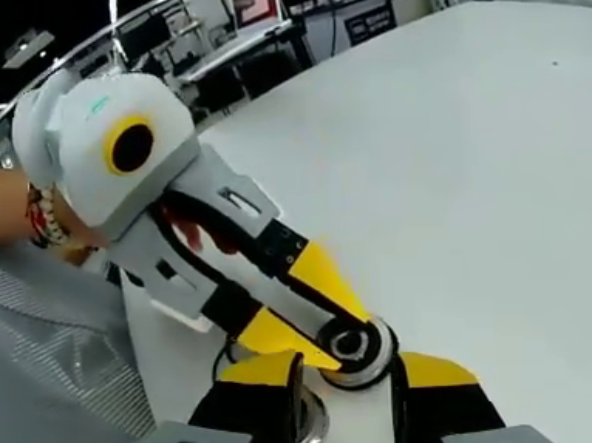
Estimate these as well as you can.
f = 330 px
**depth check: the spot at pixel (501,286) vs the spot at pixel (258,104), which is farther
Return JSON.**
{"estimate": "spot at pixel (258,104)"}

**Between the spot at pixel (258,104) and the spot at pixel (159,167), what's the distance (cm)? Return JSON.**
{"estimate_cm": 48.0}

**What depth would a depth sensor at the camera report for the spot at pixel (450,81) (cm)? Return JSON.**
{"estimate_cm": 37.0}

**Which one is less deep in the scene, the spot at pixel (155,51) or the spot at pixel (124,172)? Return JSON.**
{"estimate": "spot at pixel (124,172)"}

**How long would a straight line from the spot at pixel (450,81) to the spot at pixel (501,286) be (cm)? Return JSON.**
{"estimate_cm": 32.2}

